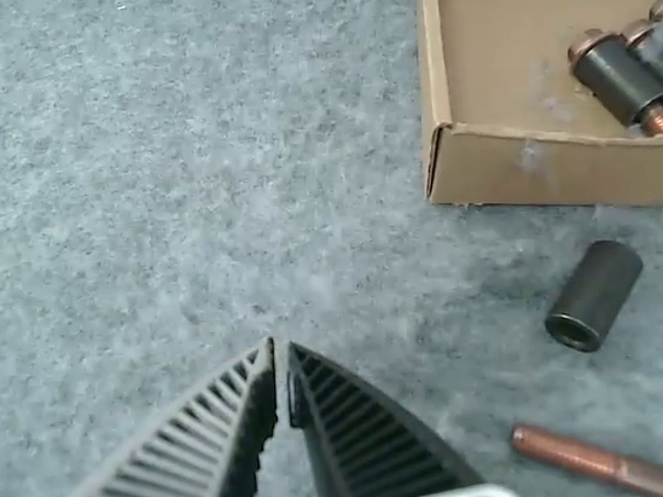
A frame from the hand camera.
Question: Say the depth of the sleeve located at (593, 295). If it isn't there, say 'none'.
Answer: 16 cm

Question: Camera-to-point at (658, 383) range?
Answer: 16 cm

